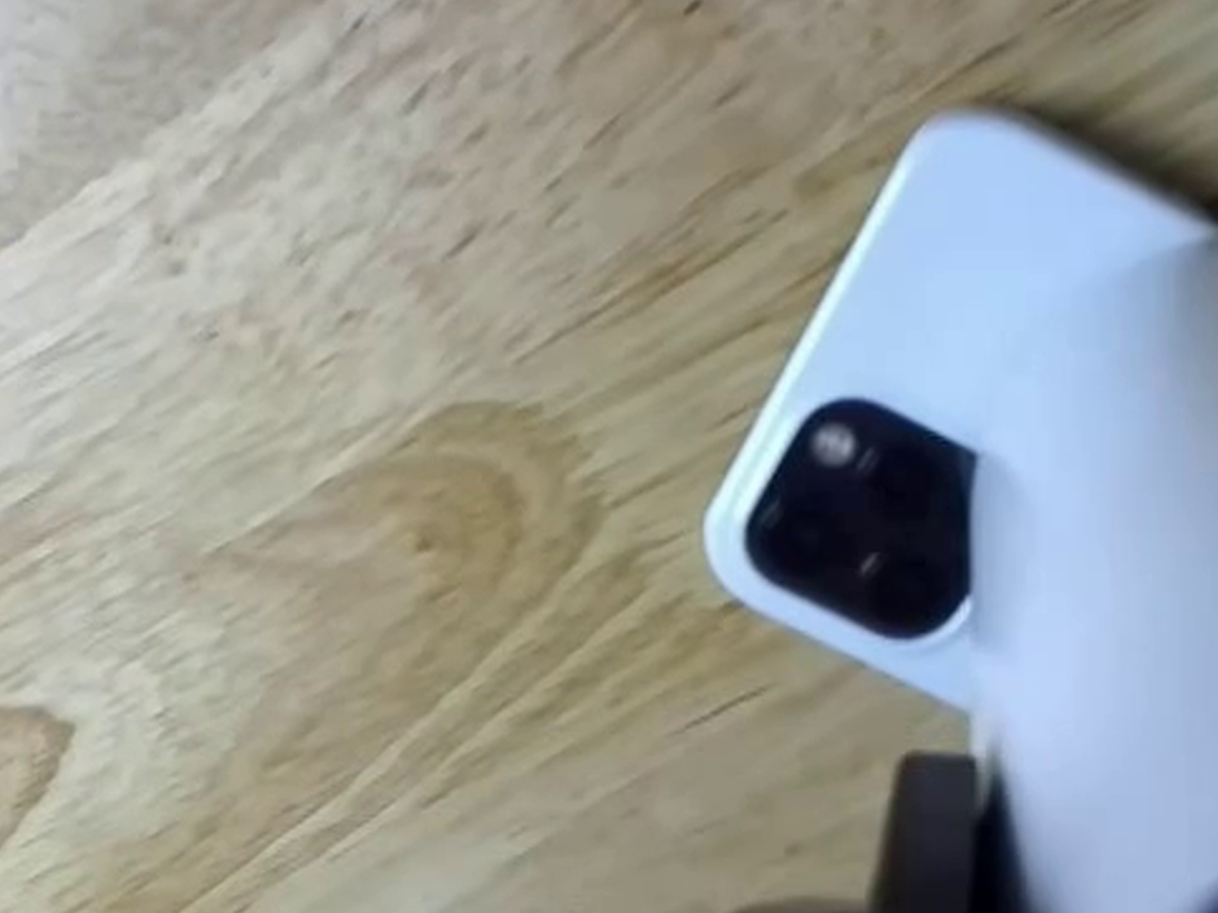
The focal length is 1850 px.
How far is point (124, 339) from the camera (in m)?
0.257
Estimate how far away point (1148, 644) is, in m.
0.155
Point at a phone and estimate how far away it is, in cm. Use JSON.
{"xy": [1004, 220], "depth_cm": 22.8}
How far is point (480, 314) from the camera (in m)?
0.250
